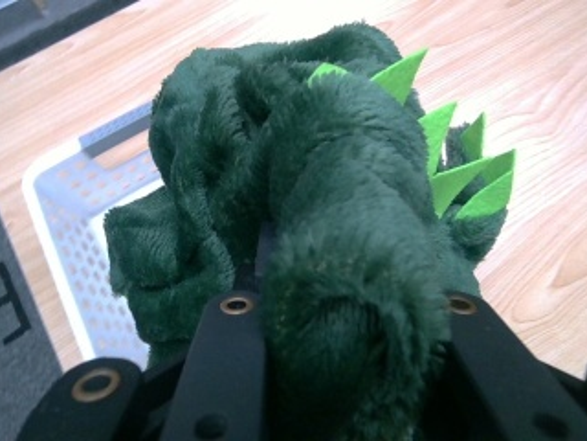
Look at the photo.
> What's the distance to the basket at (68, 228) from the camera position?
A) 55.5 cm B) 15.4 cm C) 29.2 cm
C
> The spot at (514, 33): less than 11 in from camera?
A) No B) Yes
A
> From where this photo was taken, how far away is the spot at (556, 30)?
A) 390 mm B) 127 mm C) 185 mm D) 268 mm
A
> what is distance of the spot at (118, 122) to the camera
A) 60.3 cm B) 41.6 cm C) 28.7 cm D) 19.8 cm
C
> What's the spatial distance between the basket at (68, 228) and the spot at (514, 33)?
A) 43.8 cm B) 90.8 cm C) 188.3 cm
A
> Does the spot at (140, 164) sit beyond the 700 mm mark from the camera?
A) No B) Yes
A
